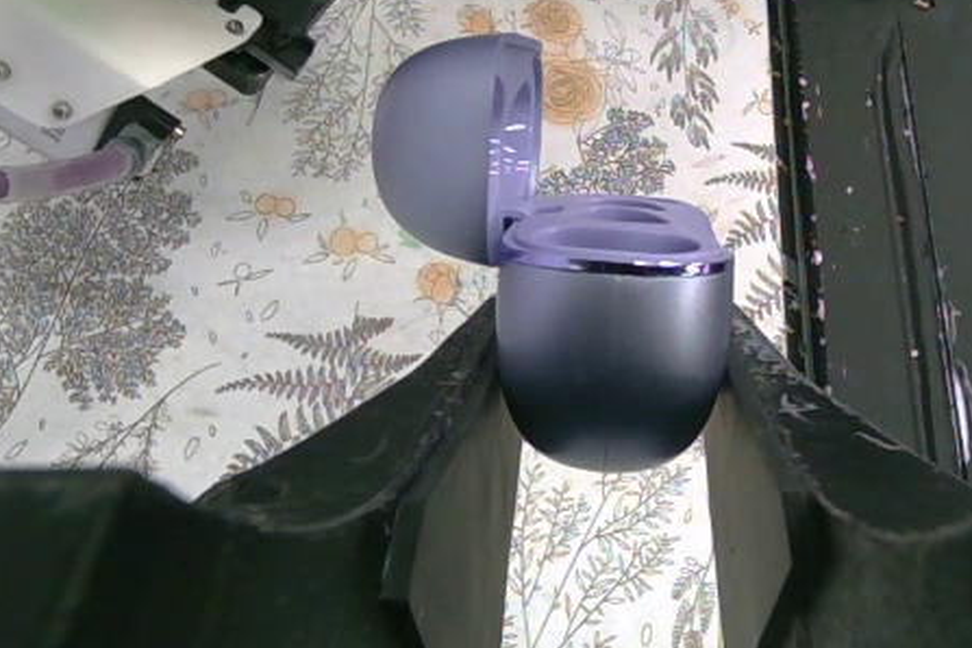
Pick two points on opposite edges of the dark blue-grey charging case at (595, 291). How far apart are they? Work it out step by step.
True size ≈ 5.3 cm
Edges: (448, 42), (686, 445)
Size in the image = √((686 − 448)² + (445 − 42)²) = 468 px
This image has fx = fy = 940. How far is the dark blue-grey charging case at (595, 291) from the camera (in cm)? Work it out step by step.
Depth = focal length × true size ÷ size in the image = 940 × 5.3 ÷ 468 = 10.6 cm
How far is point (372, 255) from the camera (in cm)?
39.7
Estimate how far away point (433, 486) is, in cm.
7.9
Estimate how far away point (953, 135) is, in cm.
48.8
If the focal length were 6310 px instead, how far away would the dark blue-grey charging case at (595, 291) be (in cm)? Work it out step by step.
Depth = focal length × true size ÷ size in the image = 6310 × 5.3 ÷ 468 = 71.5 cm
